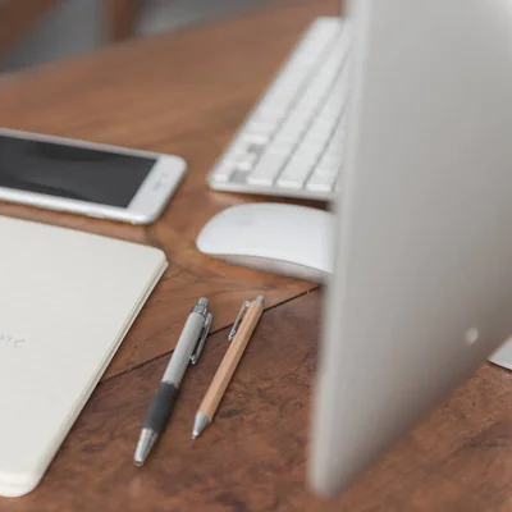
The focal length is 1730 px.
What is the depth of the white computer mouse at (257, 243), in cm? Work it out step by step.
Opposite edges: (201, 229), (334, 258)
Real span across the view ≈ 7.4 cm
Span in the image = √((334 - 201)² + (258 - 229)²) = 136 px
Depth = focal length · real span / span in the image = 1730 · 7.4 / 136 = 94.1 cm
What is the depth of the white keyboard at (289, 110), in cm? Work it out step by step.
Opposite edges: (318, 18), (318, 199)
Real span across the view ≈ 10.9 cm
Span in the image = 199 - 18 = 181 px
Depth = focal length · real span / span in the image = 1730 · 10.9 / 181 = 104.2 cm
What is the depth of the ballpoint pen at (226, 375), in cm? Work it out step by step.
Opposite edges: (259, 295), (192, 438)
Real span across the view ≈ 8.1 cm
Span in the image = √((259 - 192)² + (438 - 295)²) = 158 px
Depth = focal length · real span / span in the image = 1730 · 8.1 / 158 = 88.7 cm
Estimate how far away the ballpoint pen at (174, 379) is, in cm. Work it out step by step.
Opposite edges: (208, 301), (138, 465)
Real span across the view ≈ 9.1 cm
Span in the image = √((208 - 138)² + (465 - 301)²) = 178 px
Depth = focal length · real span / span in the image = 1730 · 9.1 / 178 = 88.4 cm
